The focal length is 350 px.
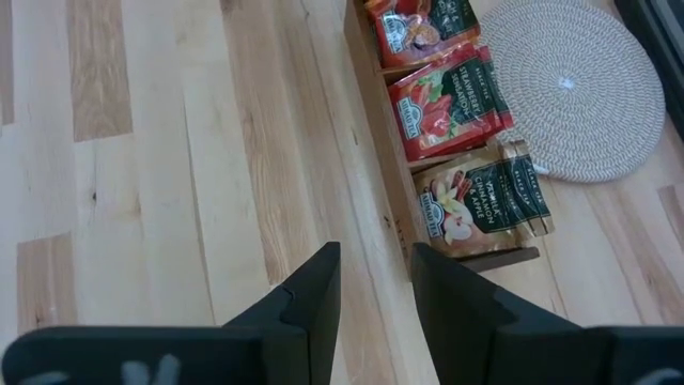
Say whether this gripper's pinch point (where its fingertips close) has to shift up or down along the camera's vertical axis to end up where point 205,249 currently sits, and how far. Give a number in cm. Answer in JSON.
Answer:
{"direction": "down", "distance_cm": 2.3}

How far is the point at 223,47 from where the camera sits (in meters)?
0.313

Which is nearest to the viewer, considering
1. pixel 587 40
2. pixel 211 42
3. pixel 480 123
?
pixel 480 123

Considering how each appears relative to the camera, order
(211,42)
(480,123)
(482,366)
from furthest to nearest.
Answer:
(211,42)
(480,123)
(482,366)

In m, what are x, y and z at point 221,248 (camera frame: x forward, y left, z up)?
(0.269, 0.094, -0.041)

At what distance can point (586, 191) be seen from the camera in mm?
307

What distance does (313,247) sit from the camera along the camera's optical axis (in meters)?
0.275

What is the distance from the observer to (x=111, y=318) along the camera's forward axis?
25.0cm

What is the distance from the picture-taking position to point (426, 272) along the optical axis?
8.9cm

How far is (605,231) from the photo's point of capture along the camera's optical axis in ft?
0.981

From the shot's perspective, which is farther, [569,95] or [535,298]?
[569,95]

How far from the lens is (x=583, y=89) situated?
324 millimetres

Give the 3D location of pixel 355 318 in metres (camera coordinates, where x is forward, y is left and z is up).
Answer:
(0.264, -0.009, -0.094)

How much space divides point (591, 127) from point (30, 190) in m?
0.476

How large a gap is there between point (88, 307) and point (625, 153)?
0.460 m

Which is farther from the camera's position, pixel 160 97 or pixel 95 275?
pixel 160 97

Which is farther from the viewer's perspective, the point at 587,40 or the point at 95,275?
the point at 587,40

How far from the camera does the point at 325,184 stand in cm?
28.9

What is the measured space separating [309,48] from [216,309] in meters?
0.237

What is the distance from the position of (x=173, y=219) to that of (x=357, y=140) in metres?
0.162

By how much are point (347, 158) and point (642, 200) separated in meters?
0.268

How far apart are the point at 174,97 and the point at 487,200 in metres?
0.264

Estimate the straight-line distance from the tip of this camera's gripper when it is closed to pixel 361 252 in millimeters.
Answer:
170

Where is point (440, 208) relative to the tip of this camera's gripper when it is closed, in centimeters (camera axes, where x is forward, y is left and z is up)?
(13.6, -5.8, 1.0)

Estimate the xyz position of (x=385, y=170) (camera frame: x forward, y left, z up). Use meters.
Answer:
(0.286, -0.035, 0.020)

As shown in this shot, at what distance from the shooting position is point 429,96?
0.256 meters

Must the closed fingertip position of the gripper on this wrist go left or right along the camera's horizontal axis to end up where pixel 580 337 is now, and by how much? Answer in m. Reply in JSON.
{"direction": "right", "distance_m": 0.017}
